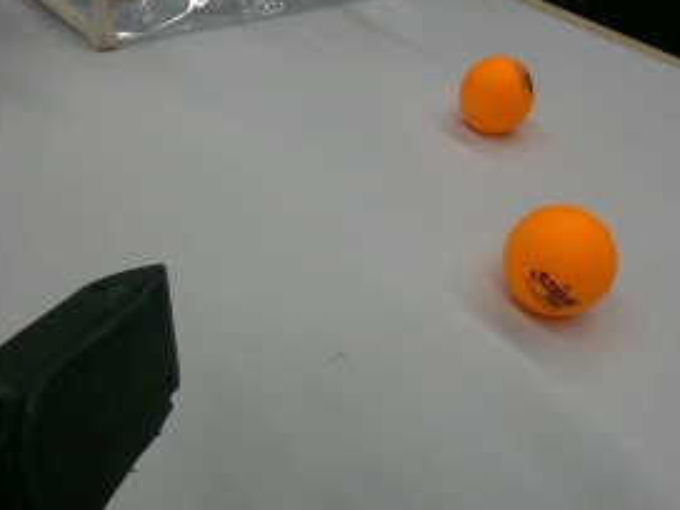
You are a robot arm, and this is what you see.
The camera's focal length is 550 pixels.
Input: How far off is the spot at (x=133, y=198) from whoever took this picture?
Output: 23.0 cm
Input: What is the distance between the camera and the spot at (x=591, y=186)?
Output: 26.5 cm
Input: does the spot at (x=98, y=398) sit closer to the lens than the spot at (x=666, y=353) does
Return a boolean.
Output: True
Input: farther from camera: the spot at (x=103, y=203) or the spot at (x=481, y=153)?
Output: The spot at (x=481, y=153)
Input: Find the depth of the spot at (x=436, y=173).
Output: 26.1 cm
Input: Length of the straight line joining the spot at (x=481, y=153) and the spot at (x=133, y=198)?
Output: 16.7 cm
